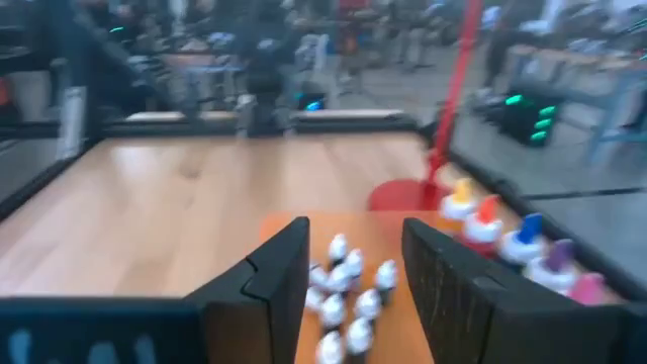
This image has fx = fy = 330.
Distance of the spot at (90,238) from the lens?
around 39.7 centimetres
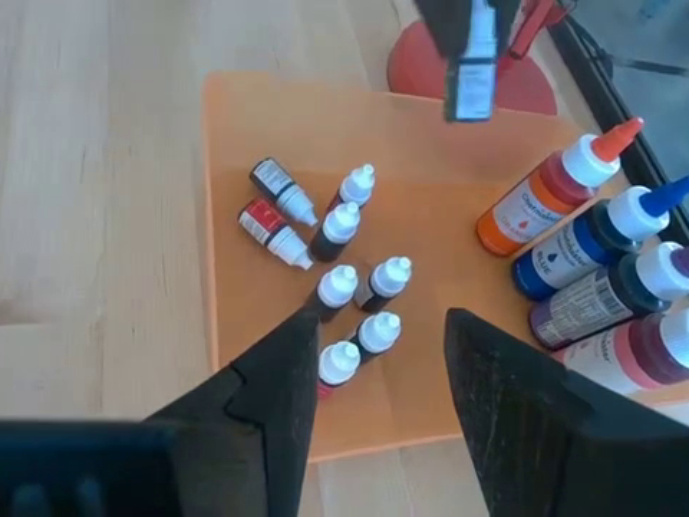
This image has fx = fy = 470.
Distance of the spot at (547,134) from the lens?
around 32.3 centimetres
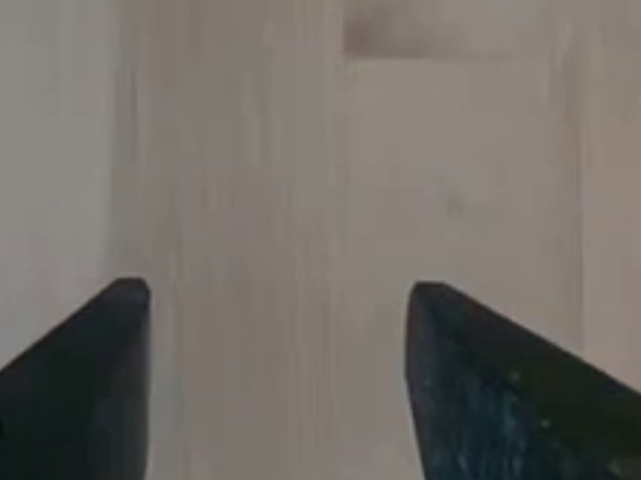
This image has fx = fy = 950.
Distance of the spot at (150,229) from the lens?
around 18.6 centimetres
